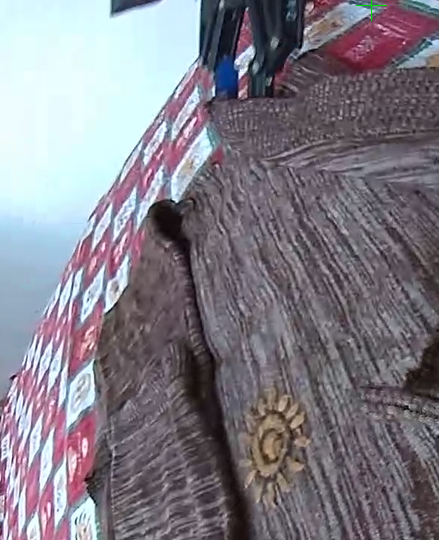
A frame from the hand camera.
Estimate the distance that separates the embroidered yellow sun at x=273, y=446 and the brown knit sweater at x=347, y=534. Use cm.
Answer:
6.4cm.
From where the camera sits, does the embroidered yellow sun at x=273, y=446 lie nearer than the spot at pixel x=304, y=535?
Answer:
No.
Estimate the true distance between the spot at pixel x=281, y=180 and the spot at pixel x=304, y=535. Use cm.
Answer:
21.2cm.
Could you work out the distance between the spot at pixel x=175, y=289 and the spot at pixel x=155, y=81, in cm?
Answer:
142.2cm.
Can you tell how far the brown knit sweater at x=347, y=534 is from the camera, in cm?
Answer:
15.1cm.
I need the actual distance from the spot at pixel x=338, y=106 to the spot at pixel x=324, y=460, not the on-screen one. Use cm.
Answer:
18.9cm.
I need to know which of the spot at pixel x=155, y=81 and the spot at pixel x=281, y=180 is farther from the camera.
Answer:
The spot at pixel x=155, y=81.
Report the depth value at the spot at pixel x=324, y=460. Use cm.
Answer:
17.8cm.
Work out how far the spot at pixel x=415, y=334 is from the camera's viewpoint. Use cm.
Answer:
16.5cm.
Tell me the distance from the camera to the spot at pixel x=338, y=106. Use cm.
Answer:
24.7cm.
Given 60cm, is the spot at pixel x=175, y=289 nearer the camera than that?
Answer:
Yes.
